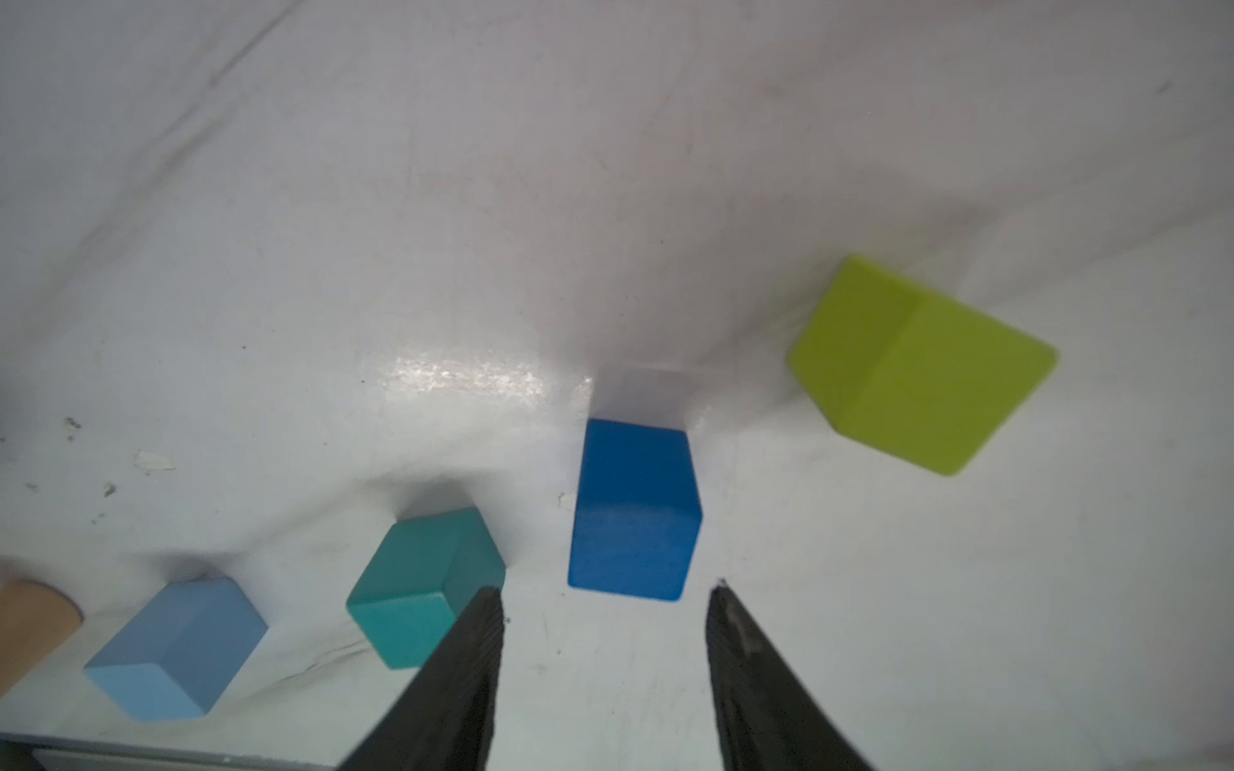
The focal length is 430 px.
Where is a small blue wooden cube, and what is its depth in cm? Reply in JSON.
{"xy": [632, 514], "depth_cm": 10.0}
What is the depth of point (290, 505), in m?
0.146
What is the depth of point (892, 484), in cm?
12.9
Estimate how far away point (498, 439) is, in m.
0.130
